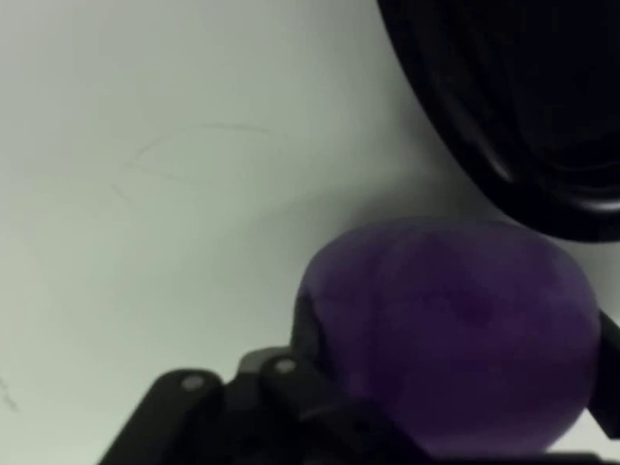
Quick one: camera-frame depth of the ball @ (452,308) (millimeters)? 127 mm.
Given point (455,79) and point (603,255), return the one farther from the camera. Point (603,255).
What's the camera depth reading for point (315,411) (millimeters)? 98 mm.
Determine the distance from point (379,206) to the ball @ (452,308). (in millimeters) 65 mm.
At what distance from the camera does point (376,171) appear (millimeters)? 185 mm.
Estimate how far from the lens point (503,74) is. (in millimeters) 164 mm.
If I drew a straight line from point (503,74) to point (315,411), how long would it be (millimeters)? 114 mm.
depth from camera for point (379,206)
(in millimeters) 186 mm.
